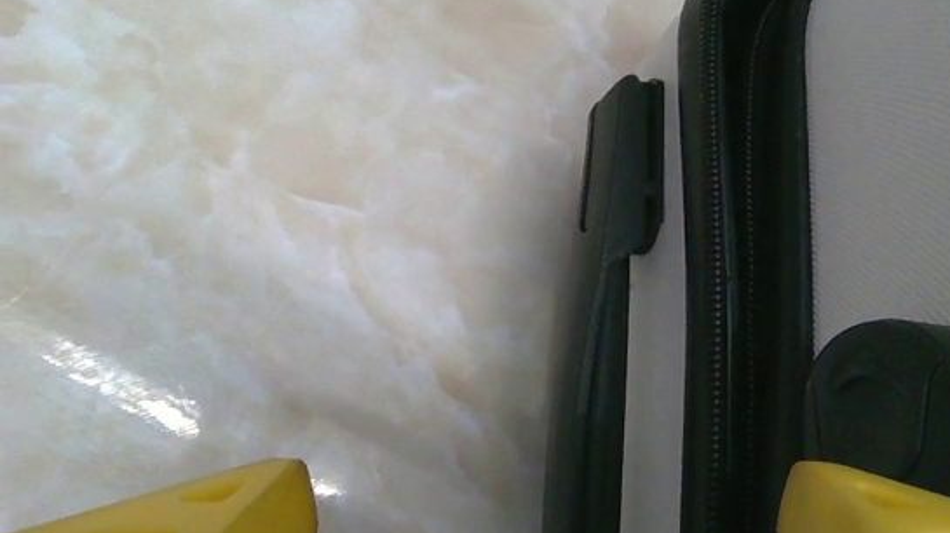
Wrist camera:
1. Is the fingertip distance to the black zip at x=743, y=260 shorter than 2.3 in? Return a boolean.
False
